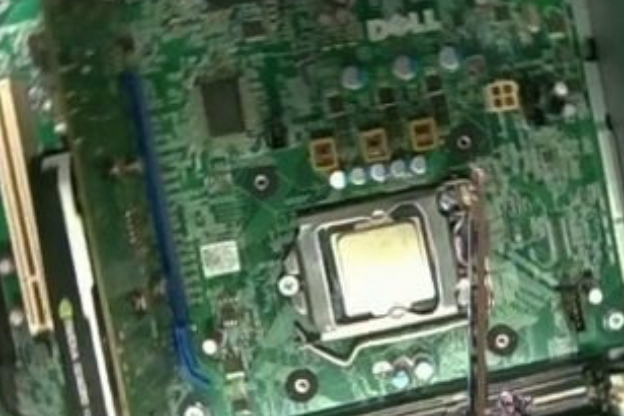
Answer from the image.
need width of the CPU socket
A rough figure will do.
6 cm
